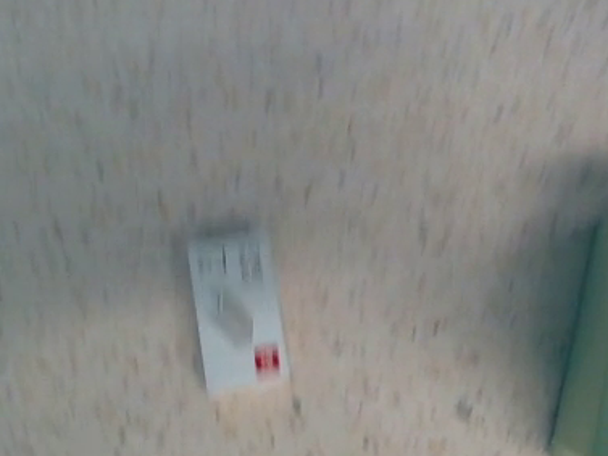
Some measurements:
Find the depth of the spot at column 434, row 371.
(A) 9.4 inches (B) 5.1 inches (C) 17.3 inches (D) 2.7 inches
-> (A)
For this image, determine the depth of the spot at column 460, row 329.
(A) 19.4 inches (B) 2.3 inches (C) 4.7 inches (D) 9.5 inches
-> (D)
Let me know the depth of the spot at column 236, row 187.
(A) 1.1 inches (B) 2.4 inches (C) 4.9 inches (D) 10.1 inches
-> (D)
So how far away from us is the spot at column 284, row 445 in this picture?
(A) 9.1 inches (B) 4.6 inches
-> (A)
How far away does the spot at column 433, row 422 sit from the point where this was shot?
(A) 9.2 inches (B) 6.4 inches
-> (A)
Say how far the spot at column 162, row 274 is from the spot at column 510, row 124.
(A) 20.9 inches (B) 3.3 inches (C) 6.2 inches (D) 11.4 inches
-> (C)
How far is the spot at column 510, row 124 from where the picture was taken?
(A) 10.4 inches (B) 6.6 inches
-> (A)
